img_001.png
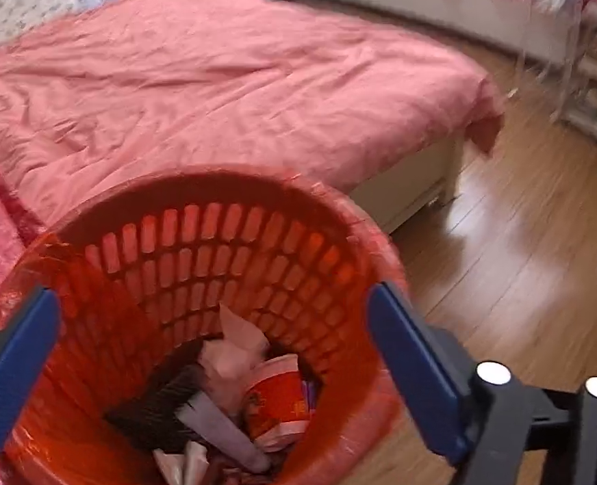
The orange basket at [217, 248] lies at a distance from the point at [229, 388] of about 5.6 in.
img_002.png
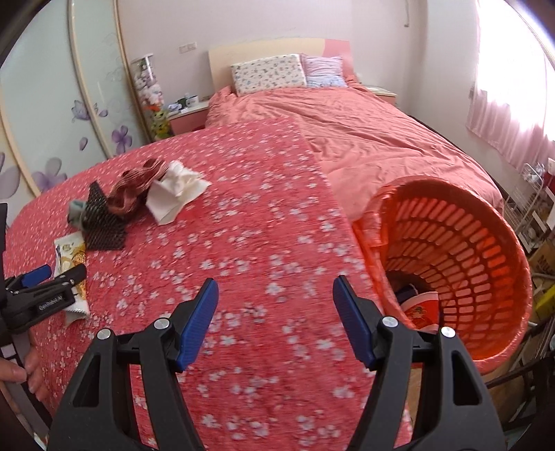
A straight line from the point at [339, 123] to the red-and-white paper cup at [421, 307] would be 39.1 in long.
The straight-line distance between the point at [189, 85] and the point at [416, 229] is 87.6 in.
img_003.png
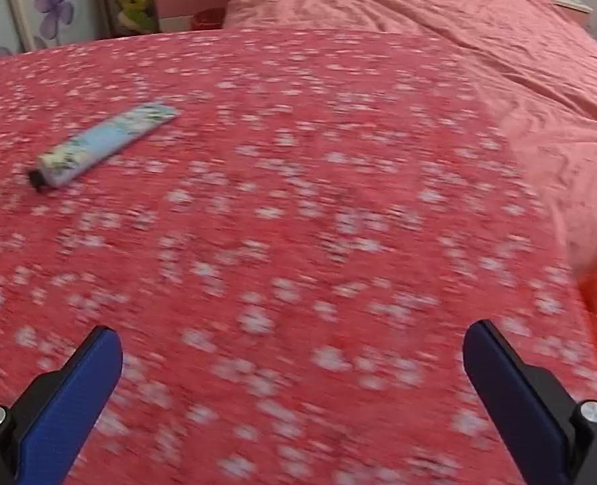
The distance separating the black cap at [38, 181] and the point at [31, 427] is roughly 8.1 in.
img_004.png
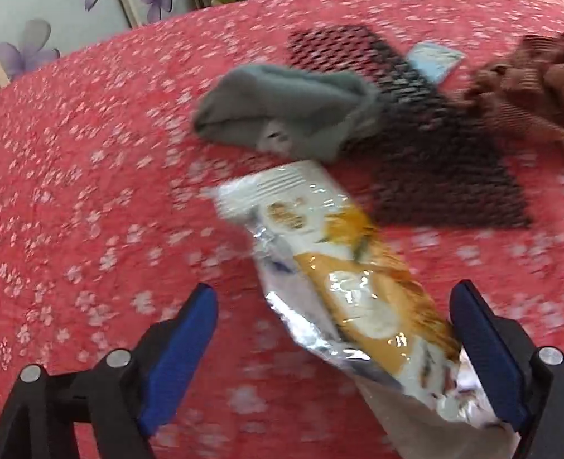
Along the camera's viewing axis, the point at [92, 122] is 9.8 in out.
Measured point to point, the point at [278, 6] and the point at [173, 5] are 65.8 in apart.
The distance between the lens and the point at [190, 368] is 3.7 in.
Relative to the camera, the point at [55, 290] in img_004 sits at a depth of 6.4 in.
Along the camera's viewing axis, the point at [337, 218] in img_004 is 5.2 in out.
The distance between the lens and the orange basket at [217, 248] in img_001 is 14.7 in.
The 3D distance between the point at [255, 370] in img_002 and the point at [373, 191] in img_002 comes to 23.5 in.
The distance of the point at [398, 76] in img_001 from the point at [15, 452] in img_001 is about 36.8 in.
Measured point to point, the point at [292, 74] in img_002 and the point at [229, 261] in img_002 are 78.0 in apart.
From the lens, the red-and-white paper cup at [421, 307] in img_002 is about 12.3 in away.
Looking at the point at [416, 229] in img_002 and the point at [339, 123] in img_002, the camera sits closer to the point at [416, 229] in img_002.
